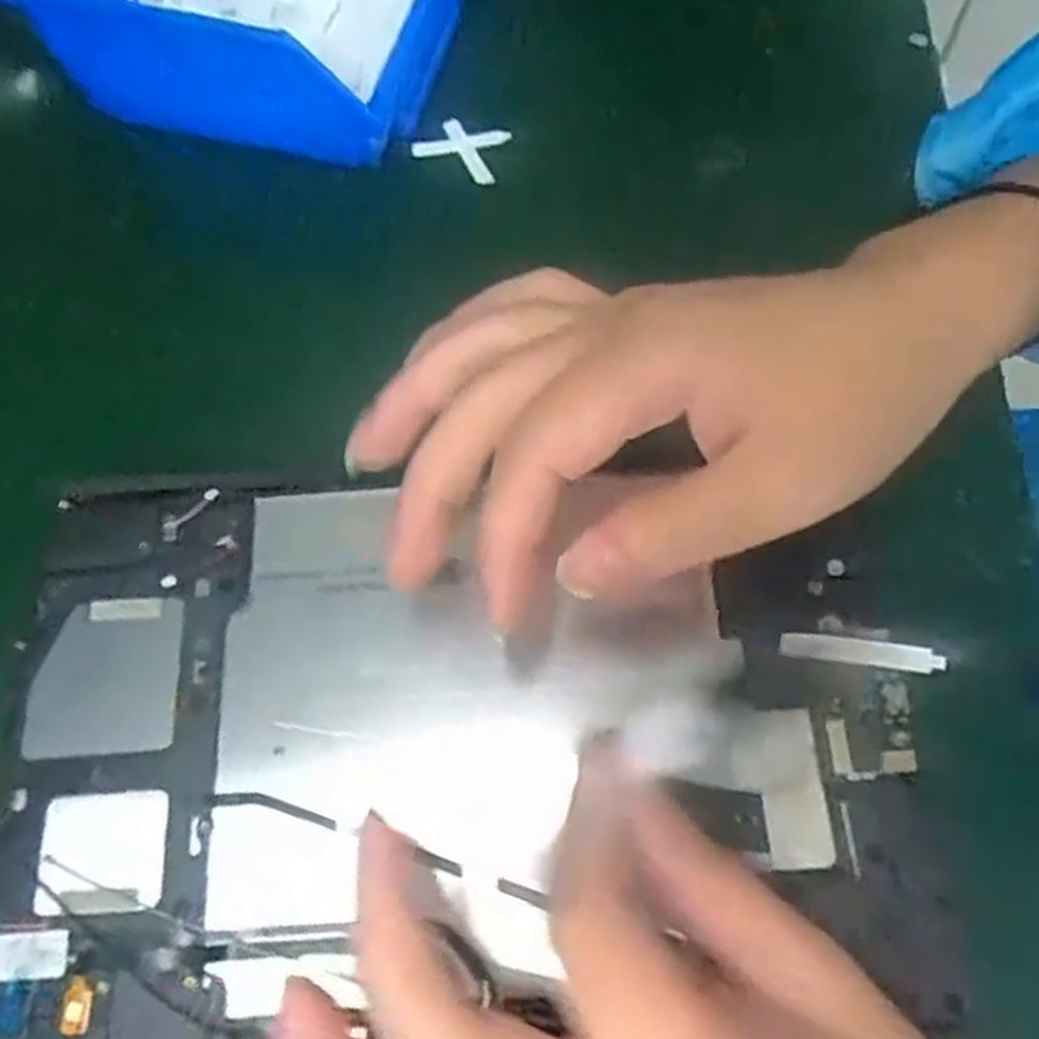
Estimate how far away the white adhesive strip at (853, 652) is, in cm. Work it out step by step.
Edge pixels: (780, 641), (947, 663)
True size ≈ 4.1 cm
Size in pixels = sqrt((947 - 780)^2 + (663 - 641)^2) = 168 px
Focal length ≈ 990 px
Depth = focal length * true size / size in pixels = 990 * 4.1 / 168 = 24.2 cm
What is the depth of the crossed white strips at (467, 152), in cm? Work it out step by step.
Edge pixels: (410, 147), (495, 181)
True size ≈ 3.5 cm
Size in pixels = sqrt((495 - 410)^2 + (181 - 147)^2) = 92 px
Depth = focal length * true size / size in pixels = 990 * 3.5 / 92 = 37.7 cm
